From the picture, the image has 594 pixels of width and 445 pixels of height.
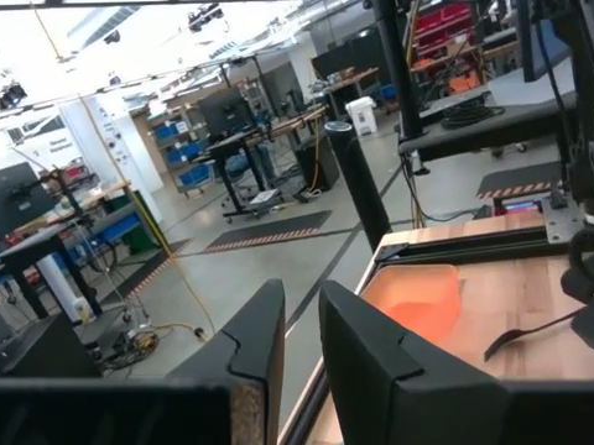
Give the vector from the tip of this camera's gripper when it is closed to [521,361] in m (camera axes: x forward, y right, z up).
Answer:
(0.386, 0.266, -0.147)

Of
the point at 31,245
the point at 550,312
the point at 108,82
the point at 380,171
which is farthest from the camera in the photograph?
the point at 108,82

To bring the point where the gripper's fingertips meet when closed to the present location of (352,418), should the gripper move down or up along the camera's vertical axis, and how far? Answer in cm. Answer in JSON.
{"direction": "down", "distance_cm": 1.8}

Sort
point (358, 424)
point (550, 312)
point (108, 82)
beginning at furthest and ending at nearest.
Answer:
point (108, 82), point (550, 312), point (358, 424)

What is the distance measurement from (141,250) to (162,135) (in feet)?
6.47

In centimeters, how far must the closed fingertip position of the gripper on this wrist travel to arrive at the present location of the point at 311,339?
217.9

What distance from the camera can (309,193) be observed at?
15.330 feet

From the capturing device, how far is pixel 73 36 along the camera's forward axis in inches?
175.25

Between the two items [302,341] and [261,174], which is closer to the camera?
[302,341]

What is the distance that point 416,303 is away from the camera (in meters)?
0.68

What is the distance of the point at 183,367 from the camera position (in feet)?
0.20

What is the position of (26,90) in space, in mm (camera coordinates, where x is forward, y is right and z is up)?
(4610, -3295, 1609)

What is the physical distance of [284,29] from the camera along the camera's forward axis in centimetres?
557.9

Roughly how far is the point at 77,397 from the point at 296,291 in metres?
2.73

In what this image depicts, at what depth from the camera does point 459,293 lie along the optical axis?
66.0cm

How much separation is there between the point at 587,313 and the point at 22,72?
580.9 cm

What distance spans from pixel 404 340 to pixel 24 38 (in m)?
5.70

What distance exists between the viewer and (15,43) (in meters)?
4.31

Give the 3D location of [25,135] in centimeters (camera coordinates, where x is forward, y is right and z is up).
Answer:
(478.3, -343.5, 110.6)

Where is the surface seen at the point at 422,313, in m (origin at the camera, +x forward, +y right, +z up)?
(0.647, 0.196, -0.144)

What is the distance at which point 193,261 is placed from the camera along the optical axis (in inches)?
160.05

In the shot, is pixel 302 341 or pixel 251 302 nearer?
pixel 251 302

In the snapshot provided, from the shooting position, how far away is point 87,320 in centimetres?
329.2

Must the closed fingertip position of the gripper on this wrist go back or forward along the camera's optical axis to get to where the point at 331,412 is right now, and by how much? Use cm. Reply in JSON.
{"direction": "forward", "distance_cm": 41.1}

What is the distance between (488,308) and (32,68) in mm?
5685

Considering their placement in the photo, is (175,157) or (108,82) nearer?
(108,82)

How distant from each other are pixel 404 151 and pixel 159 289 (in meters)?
3.12
